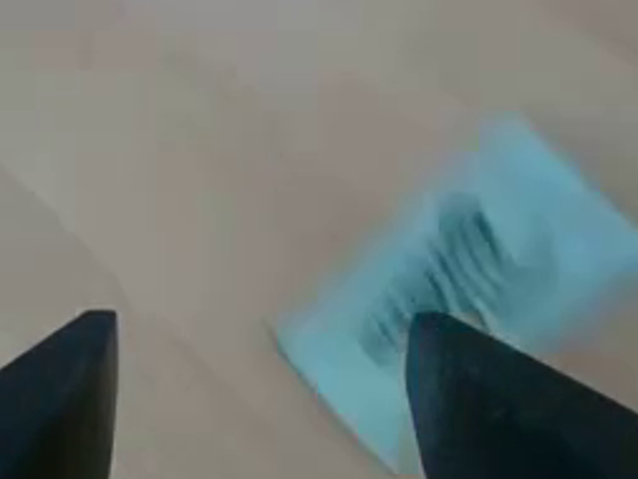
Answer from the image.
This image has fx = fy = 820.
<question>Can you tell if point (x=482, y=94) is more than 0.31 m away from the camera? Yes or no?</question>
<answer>No</answer>
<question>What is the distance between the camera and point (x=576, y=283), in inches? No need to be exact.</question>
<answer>Approximately 6 in.</answer>
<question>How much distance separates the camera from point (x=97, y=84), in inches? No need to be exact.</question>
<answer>Point (x=97, y=84) sits about 7 in away.</answer>
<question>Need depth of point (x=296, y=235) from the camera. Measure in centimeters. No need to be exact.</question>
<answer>17 cm from the camera.</answer>
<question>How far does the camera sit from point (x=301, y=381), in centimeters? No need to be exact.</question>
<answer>Roughly 17 cm.</answer>
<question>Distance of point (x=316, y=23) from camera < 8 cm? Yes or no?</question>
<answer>No</answer>
